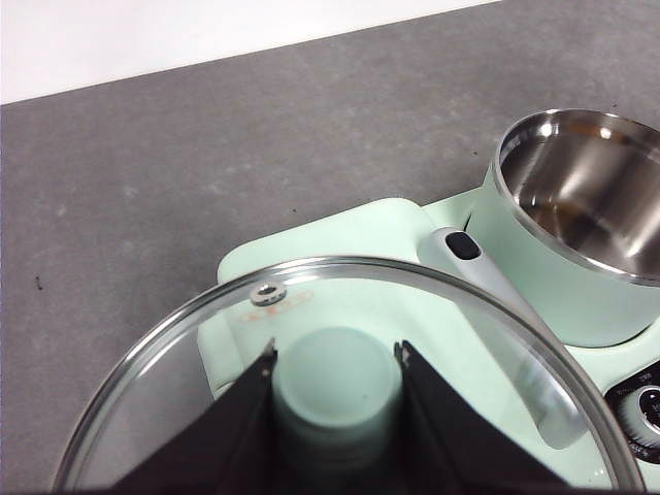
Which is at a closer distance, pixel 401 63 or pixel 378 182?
pixel 378 182

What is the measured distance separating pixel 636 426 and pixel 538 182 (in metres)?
0.19

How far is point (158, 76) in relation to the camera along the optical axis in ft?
1.96

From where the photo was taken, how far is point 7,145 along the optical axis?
19.92 inches

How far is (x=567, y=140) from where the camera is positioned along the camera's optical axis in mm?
362

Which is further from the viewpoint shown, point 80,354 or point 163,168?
point 163,168

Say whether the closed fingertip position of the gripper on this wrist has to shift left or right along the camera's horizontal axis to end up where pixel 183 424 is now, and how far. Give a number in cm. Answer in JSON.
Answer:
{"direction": "left", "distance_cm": 4.9}

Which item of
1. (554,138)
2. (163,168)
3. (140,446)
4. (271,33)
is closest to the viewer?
(140,446)

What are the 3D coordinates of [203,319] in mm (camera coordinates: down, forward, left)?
(25, 167, 48)

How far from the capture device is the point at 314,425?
93 millimetres

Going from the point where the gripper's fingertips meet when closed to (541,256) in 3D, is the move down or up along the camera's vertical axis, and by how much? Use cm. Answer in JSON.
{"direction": "up", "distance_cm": 2.2}

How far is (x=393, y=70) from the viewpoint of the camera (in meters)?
0.64

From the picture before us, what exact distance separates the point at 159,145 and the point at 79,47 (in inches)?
5.93

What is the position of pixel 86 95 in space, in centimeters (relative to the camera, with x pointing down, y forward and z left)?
(-18.4, 56.6, 30.2)

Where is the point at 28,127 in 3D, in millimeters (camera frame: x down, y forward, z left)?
(-135, 525, 346)

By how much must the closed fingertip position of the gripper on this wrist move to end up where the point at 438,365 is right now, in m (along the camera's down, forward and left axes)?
(0.012, 0.023, -0.034)

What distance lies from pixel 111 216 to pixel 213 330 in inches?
13.44

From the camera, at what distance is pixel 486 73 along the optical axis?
25.42 inches

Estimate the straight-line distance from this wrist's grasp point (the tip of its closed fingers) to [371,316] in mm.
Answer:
46

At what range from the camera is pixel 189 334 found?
0.16 metres

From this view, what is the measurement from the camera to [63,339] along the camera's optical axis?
1.226 feet

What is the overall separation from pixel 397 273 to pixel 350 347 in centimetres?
8.0

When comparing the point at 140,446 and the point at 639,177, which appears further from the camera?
the point at 639,177

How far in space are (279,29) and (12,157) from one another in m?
0.36

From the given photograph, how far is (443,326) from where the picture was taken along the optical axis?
0.16 metres

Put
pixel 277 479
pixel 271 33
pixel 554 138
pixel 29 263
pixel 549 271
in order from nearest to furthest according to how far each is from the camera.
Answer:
pixel 277 479
pixel 549 271
pixel 554 138
pixel 29 263
pixel 271 33
